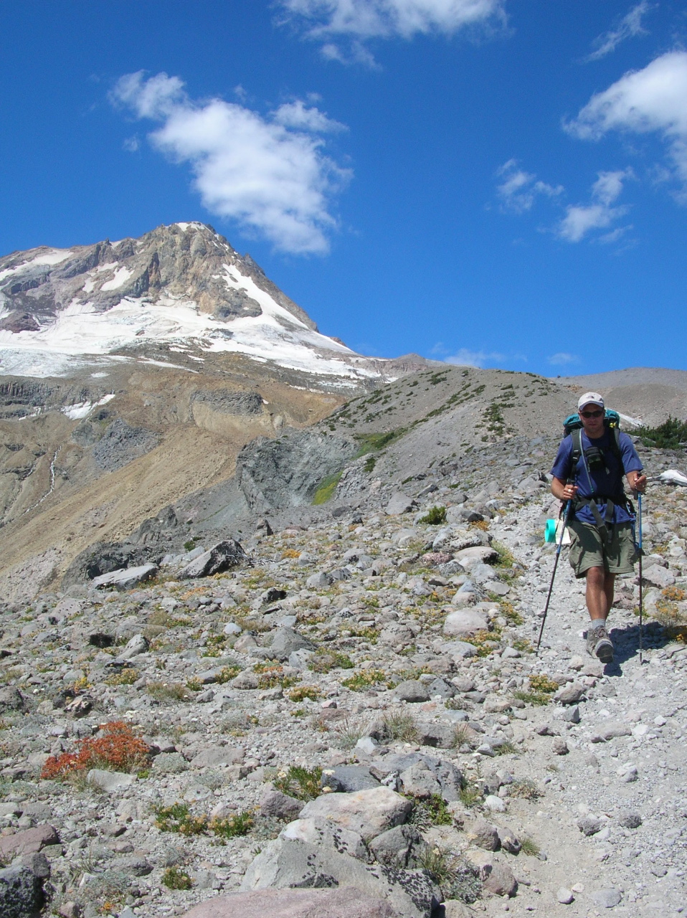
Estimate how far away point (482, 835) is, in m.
3.42
